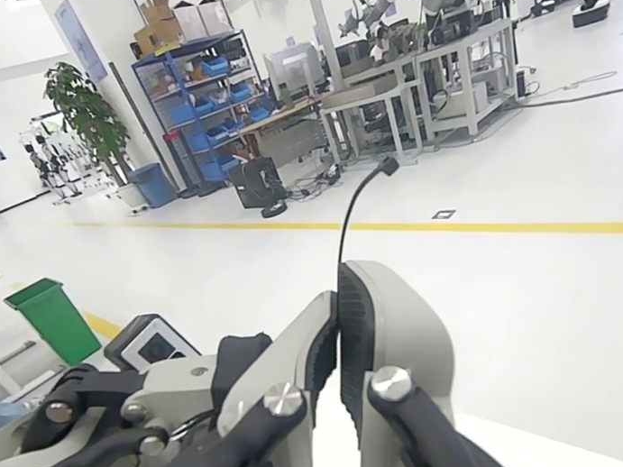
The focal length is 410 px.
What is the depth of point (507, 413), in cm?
120.4
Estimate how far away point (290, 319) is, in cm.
201.9
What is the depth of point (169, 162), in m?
4.590
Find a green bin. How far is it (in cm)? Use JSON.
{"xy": [42, 303], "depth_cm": 230.2}
